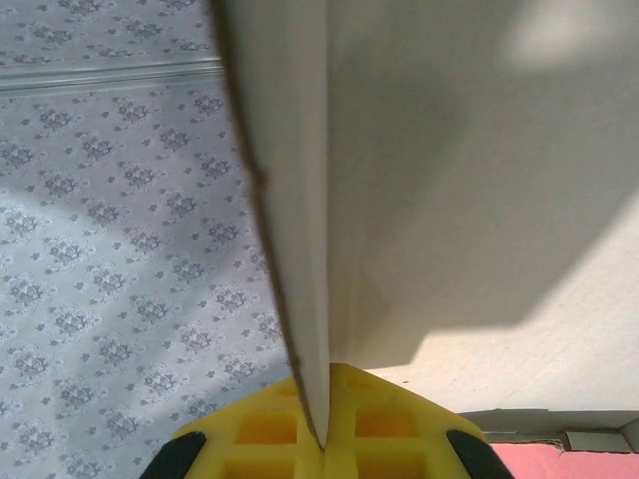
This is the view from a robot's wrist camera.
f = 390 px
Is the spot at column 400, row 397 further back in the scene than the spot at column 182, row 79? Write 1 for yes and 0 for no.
0
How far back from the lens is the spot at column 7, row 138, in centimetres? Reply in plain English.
The camera sees the spot at column 7, row 138 at a depth of 65.3cm.
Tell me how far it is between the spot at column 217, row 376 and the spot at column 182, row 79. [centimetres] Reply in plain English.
The Euclidean distance from the spot at column 217, row 376 to the spot at column 182, row 79 measures 52.1cm.
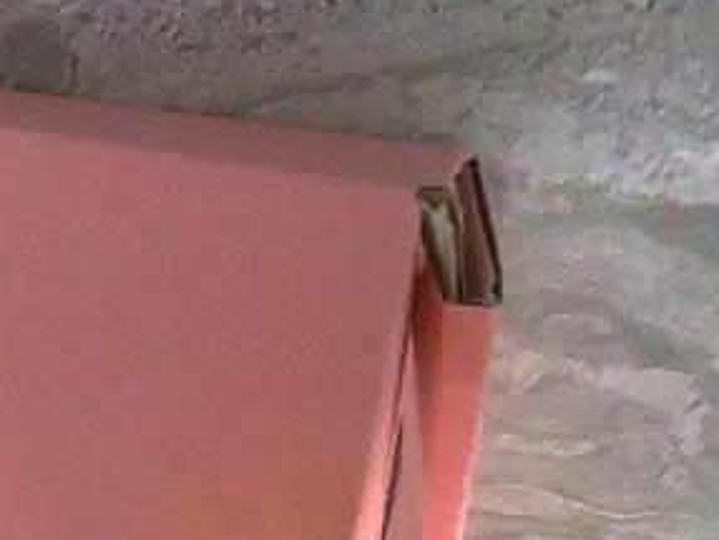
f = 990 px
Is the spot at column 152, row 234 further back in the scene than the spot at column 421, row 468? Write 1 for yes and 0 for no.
0
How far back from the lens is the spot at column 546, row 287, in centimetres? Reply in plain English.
The camera sees the spot at column 546, row 287 at a depth of 13.3cm.
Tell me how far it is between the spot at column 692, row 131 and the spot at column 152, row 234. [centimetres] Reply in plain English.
The Euclidean distance from the spot at column 692, row 131 to the spot at column 152, row 234 measures 6.1cm.
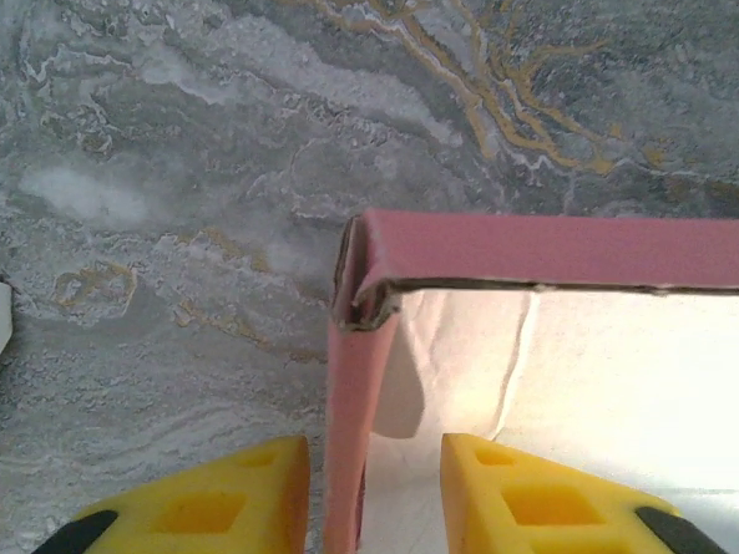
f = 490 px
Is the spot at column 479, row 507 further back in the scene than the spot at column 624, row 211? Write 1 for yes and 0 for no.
0
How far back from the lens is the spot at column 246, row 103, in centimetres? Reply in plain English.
The camera sees the spot at column 246, row 103 at a depth of 13.1cm.
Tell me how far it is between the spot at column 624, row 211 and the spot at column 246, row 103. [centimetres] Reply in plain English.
The Euclidean distance from the spot at column 624, row 211 to the spot at column 246, row 103 measures 10.9cm.
